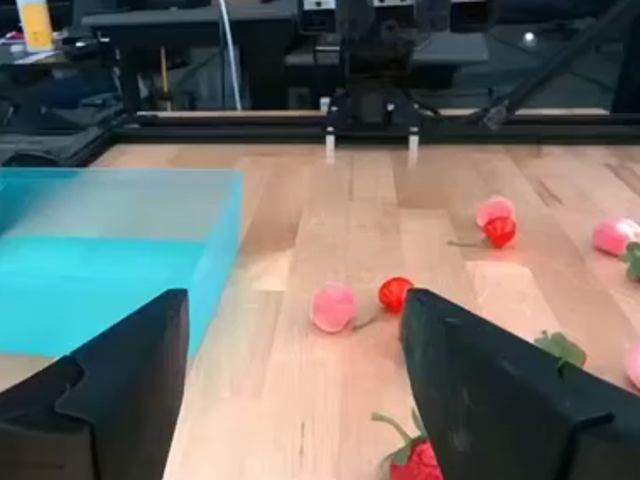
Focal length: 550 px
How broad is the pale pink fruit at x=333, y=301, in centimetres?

2.9 cm

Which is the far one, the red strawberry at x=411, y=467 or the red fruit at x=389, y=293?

the red fruit

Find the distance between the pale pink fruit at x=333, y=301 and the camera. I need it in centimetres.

36.5 cm

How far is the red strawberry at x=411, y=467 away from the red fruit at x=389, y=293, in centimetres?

15.2 cm

